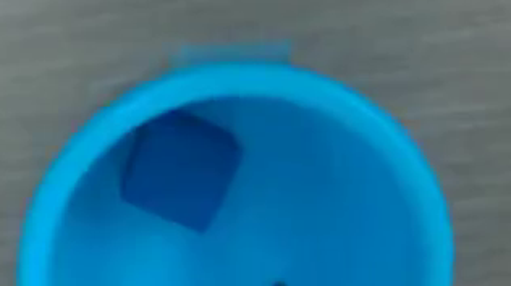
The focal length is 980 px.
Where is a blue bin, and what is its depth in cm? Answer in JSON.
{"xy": [236, 272], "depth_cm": 30.2}
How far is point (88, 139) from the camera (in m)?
0.216
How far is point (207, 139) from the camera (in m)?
0.271
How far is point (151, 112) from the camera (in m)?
0.213
